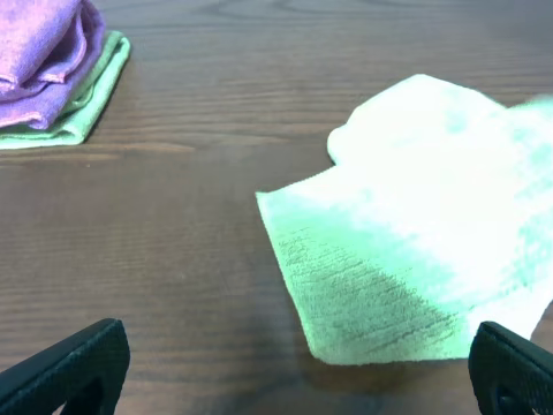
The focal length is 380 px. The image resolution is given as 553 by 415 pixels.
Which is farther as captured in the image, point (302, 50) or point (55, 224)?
point (302, 50)

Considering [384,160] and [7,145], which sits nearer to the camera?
[384,160]

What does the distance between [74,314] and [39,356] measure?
0.17m

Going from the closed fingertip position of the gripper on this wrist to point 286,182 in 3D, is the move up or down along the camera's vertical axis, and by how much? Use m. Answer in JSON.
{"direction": "up", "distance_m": 0.052}

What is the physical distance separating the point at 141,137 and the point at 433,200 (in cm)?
23.8

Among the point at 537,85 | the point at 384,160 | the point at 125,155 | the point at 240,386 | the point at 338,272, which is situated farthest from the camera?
the point at 537,85

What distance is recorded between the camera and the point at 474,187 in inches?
9.77

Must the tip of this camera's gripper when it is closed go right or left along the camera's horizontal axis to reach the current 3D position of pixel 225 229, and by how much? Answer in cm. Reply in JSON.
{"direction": "left", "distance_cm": 3.8}

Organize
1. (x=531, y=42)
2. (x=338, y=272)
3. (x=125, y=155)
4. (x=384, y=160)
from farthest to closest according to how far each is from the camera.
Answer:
(x=531, y=42) → (x=125, y=155) → (x=384, y=160) → (x=338, y=272)

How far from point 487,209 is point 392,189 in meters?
0.06

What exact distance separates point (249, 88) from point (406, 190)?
185 mm

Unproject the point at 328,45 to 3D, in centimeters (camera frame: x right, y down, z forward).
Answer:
(5.6, -17.4, 39.8)

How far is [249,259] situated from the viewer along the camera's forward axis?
0.24m

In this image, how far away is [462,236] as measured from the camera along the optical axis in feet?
0.75

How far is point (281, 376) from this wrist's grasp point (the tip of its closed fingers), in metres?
0.12

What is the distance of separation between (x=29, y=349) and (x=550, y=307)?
0.30 m

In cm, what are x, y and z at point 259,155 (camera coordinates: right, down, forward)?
(-1.3, -4.2, 30.0)

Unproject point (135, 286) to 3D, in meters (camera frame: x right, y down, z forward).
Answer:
(-0.087, 0.049, 0.235)

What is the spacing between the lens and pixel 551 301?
0.688ft

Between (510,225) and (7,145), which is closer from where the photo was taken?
(510,225)

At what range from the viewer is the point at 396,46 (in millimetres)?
390

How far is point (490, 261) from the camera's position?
0.22 metres

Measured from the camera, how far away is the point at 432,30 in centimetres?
40.8

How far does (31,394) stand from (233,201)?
0.21m

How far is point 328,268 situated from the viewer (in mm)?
224

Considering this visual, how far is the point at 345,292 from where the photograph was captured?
0.703 ft

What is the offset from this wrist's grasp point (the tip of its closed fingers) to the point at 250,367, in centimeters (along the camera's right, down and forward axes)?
(-1.8, 5.1, 10.5)
